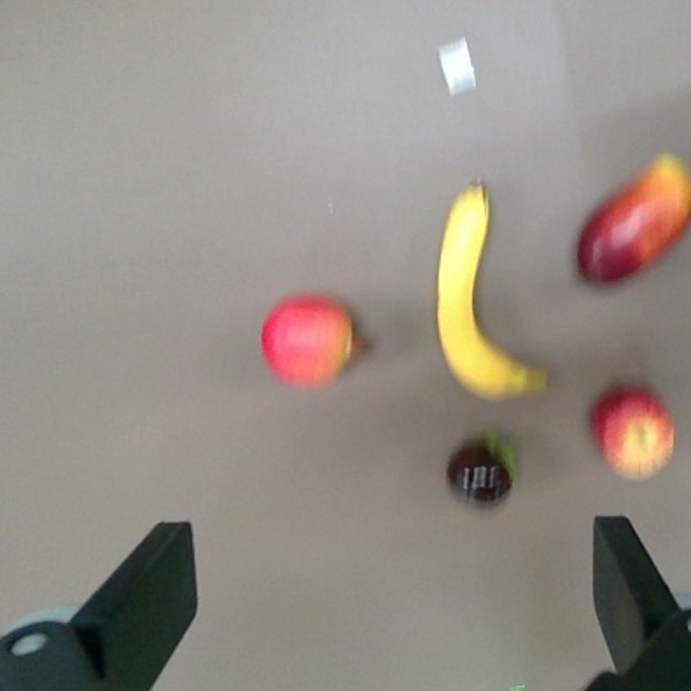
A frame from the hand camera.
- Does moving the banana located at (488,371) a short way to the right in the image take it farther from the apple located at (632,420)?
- No
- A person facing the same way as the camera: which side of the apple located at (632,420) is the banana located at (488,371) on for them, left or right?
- Left
